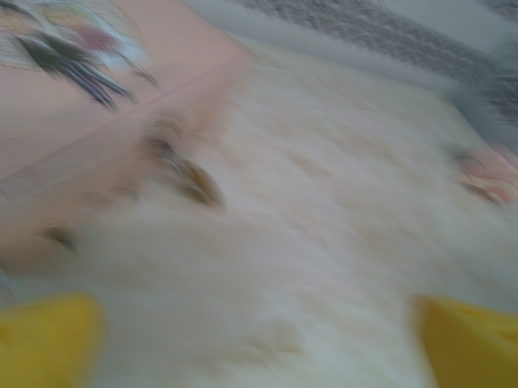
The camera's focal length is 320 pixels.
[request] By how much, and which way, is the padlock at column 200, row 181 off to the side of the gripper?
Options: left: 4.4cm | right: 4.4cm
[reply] left: 4.4cm
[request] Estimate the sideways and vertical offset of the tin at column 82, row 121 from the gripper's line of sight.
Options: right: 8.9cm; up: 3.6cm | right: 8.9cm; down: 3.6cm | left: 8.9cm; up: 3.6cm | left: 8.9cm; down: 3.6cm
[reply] left: 8.9cm; up: 3.6cm
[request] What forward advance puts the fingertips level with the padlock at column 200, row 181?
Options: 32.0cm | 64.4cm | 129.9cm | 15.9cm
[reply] 15.9cm
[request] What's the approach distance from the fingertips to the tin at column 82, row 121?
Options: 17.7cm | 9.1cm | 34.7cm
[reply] 9.1cm
